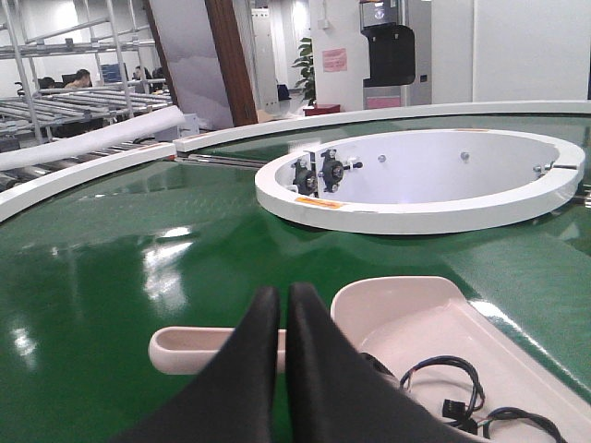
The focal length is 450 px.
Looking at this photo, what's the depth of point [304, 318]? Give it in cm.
9.5 cm
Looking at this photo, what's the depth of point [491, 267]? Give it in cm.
51.3 cm
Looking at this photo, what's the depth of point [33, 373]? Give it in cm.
42.7 cm
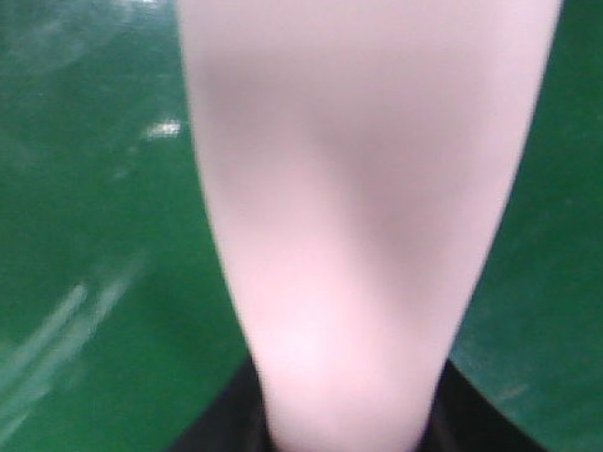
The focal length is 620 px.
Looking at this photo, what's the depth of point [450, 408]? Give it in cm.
8.6 cm
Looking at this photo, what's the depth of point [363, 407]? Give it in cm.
8.9 cm
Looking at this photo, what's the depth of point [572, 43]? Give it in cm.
13.9 cm
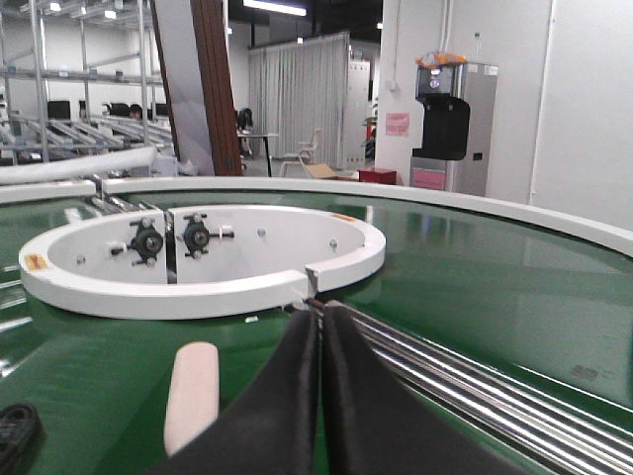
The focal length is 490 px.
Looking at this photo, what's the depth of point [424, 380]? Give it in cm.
50.9 cm
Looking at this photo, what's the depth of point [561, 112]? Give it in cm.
328.6 cm
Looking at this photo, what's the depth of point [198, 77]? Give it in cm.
204.4 cm
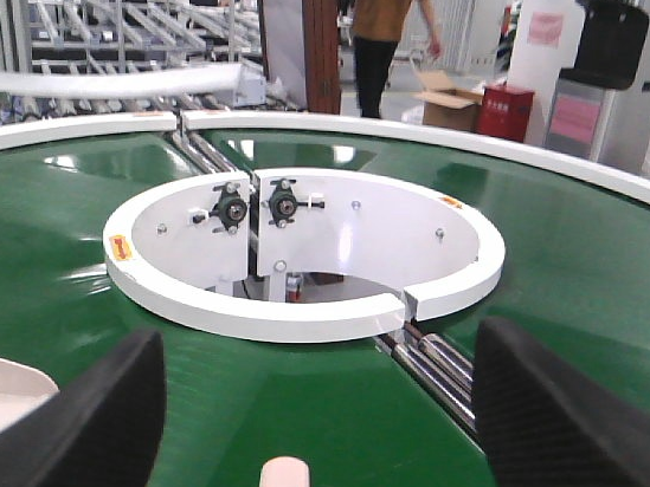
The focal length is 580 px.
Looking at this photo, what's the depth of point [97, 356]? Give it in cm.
66.2 cm
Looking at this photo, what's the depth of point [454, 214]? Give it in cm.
107.1 cm
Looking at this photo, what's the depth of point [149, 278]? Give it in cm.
75.1 cm
